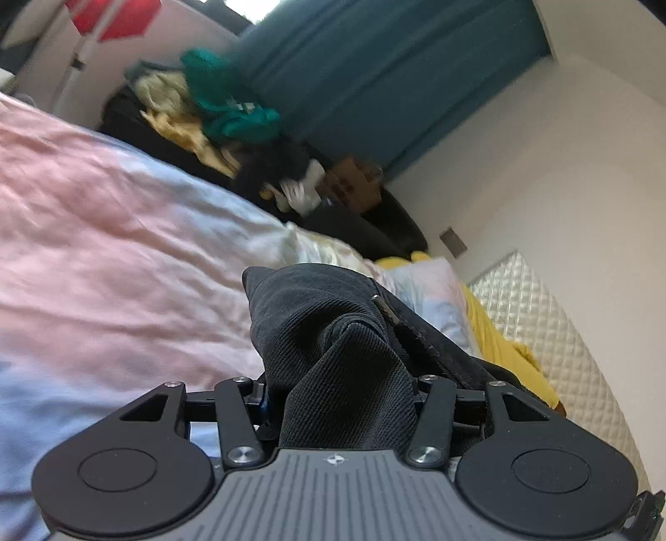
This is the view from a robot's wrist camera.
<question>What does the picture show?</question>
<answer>A gripper holds a bunched dark garment over a bed with pink and blue bedding, with a curtain and a pile of items on a dark seat behind.</answer>
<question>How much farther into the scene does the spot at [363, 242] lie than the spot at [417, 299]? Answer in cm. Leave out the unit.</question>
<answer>25.8</answer>
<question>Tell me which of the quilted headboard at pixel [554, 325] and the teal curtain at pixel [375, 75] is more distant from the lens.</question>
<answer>teal curtain</answer>
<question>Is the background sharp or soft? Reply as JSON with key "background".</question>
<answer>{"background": "soft"}</answer>
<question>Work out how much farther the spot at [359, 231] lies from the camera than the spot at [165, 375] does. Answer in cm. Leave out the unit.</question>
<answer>99.5</answer>
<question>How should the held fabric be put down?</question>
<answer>Lower it gently, then open the jaws.</answer>
